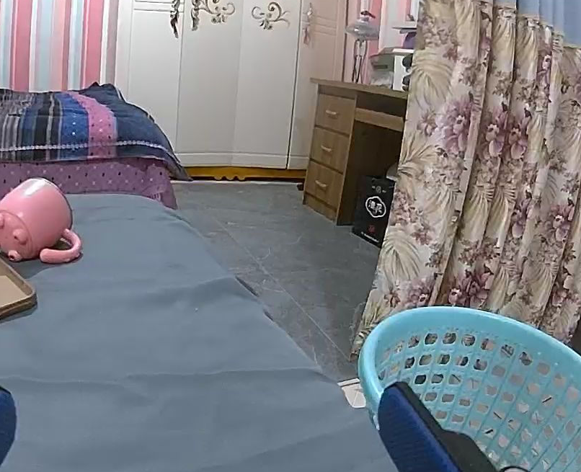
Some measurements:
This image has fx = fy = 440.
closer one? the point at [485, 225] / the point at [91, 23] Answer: point at [485, 225]
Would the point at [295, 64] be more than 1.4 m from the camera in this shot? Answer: Yes.
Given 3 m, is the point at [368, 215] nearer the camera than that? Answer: Yes.
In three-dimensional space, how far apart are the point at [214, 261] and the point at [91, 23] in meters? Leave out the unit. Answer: 3.03
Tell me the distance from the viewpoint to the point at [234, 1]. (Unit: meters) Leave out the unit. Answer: 2.57
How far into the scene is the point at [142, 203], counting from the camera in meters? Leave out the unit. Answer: 0.60
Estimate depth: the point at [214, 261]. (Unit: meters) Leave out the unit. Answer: 0.47
